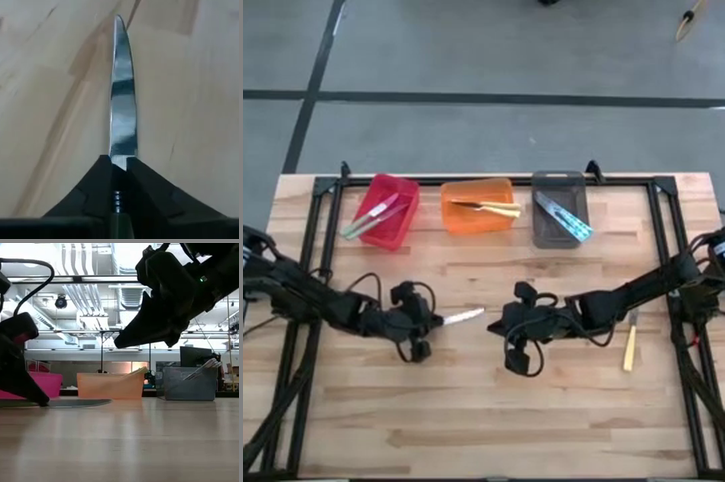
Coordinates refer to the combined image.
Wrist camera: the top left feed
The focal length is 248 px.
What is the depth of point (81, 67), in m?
0.129
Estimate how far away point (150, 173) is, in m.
0.086
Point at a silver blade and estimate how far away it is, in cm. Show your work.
Pixel: (122, 98)
Edges: (111, 92), (134, 92)
Apparent size = 134 - 111 = 23 px
True size: about 1.1 cm
Depth = focal length * true size / apparent size = 248 * 1.1 / 23 = 11.9 cm
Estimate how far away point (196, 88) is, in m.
0.125
